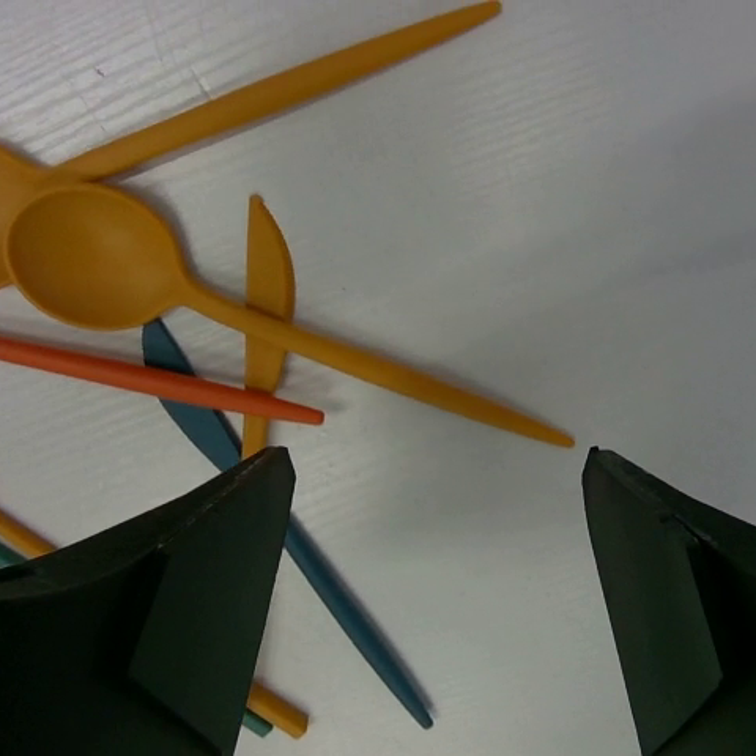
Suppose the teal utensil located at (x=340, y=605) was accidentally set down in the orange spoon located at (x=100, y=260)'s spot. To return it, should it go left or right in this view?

Right.

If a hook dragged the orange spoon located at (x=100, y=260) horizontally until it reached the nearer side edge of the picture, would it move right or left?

Left.

